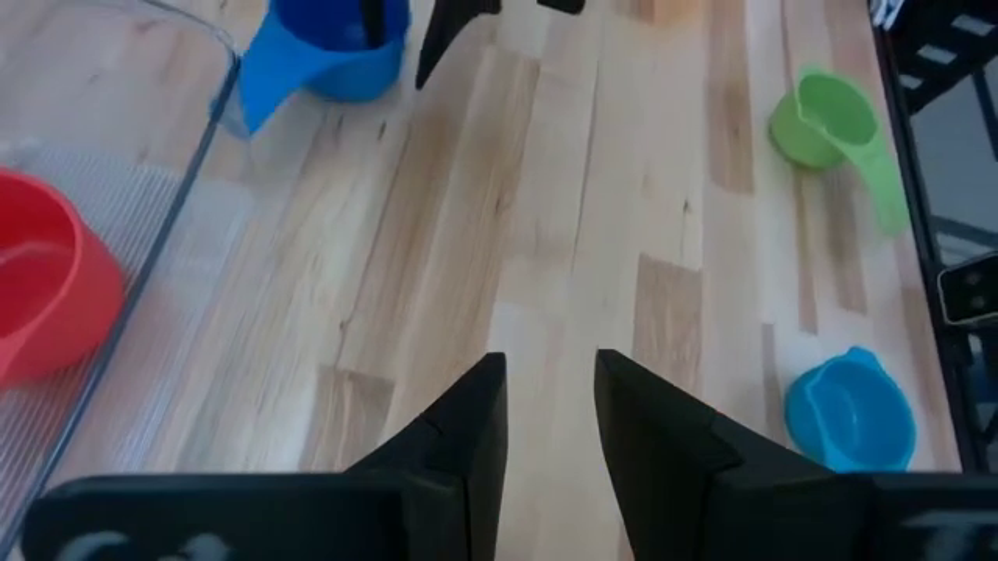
> To extend this photo's scene beyond the blue scoop-shaped measuring cup at (309, 52), continuing away from the gripper, should I add canvas on the left or right edge?
Left
> To close the sideways distance to the red cup at (78, 298), should the arm shift right or left as seen by the wrist camera?
Left
> Which way, left or right, should the blue scoop-shaped measuring cup at (309, 52) be pushed, as seen from the camera, to bring it to the middle of the picture?
Right
> Taking the top-left corner as the origin, which would have the minimum y pixel coordinate, the red cup at (78, 298) or the blue scoop-shaped measuring cup at (309, 52)?
The blue scoop-shaped measuring cup
